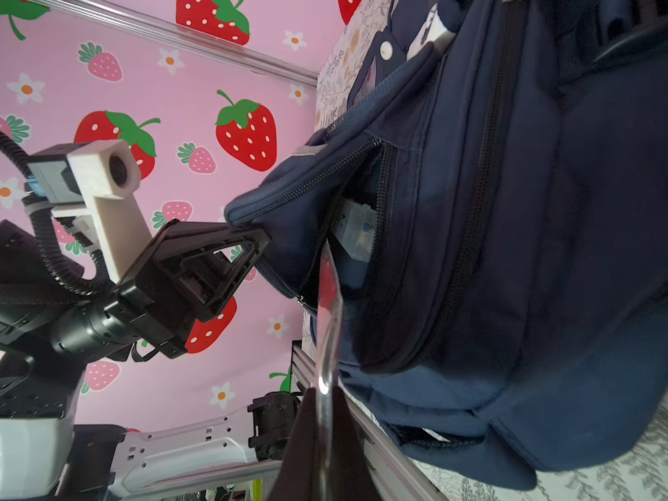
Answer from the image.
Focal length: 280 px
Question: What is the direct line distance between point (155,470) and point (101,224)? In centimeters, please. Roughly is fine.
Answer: 37cm

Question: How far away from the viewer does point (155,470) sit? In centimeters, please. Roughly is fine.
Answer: 38cm

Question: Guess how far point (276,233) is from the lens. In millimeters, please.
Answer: 213mm

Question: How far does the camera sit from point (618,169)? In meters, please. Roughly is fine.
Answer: 0.13m

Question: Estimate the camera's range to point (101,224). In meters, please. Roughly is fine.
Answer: 0.18m

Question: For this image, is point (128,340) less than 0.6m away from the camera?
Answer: yep

